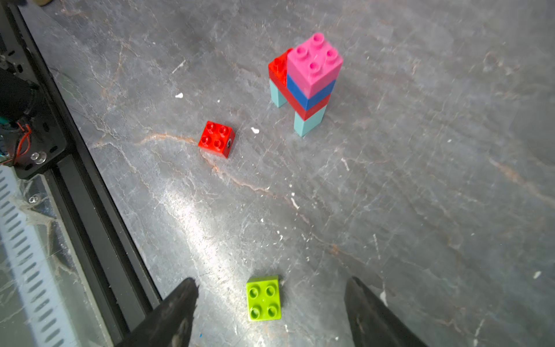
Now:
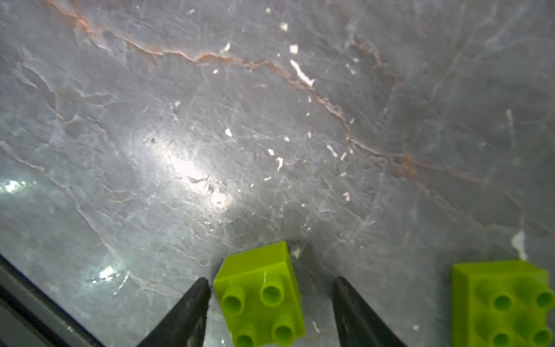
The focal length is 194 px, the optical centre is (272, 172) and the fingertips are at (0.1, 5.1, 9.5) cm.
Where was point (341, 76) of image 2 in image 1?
[309, 207]
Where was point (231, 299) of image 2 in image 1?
[252, 291]
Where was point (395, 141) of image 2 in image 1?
[329, 238]
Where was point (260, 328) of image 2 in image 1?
[262, 307]
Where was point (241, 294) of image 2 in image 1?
[257, 289]
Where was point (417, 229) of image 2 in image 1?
[338, 281]
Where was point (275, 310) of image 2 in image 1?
[270, 299]
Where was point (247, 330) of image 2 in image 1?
[257, 306]
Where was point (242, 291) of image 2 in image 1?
[258, 288]
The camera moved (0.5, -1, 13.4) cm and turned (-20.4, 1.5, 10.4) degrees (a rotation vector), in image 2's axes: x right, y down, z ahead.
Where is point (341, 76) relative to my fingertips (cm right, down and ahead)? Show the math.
In image 1: (309, 207)
Lens distortion: small, but non-square pixels can throw off triangulation
Depth by eye ~ 8.6 cm
Right of the camera ~ 3.1 cm
Down from the camera ~ -4.0 cm
Offset = (right, down, depth) - fingertips = (3.1, -4.0, 8.6) - (0.1, 5.1, 9.5) = (3.0, -9.1, -0.9) cm
Between the fingers? no
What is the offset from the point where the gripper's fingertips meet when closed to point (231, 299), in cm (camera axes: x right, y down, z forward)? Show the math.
In image 1: (252, 291)
Lens distortion: small, but non-square pixels can throw off triangulation
Depth by eye ~ 8.0 cm
Right of the camera ~ -1.7 cm
Down from the camera ~ 4.8 cm
Offset = (right, down, depth) - fingertips = (-1.7, 4.8, 8.0) - (0.1, 5.1, 9.5) = (-1.8, -0.3, -1.5) cm
Between the fingers? yes
